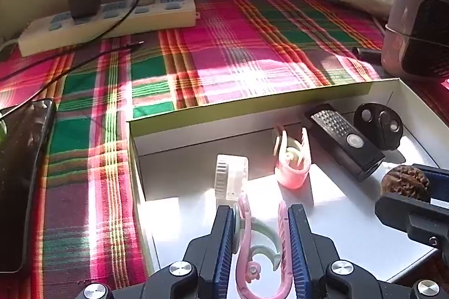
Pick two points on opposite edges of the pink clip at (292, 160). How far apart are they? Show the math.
Actual size ≈ 3.7 cm
Endpoints: (292, 138), (292, 189)
Size in the image = 189 - 138 = 51 px
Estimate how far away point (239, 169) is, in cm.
16.6
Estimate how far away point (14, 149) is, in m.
0.167
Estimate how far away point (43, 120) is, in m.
0.189
